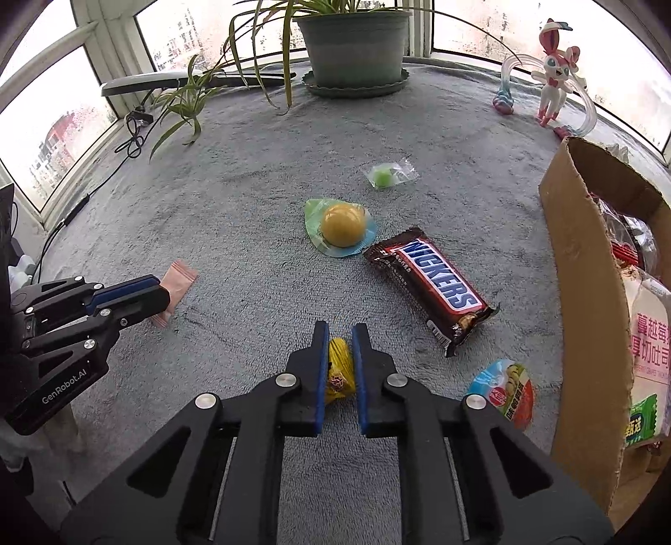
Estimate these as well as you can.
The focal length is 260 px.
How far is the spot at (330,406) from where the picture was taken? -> Looks like 11.2 cm.
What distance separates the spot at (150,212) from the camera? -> I'd estimate 21.0 cm.
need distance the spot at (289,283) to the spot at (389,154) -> My estimate is 13.8 cm.
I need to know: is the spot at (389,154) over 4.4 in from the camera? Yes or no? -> Yes
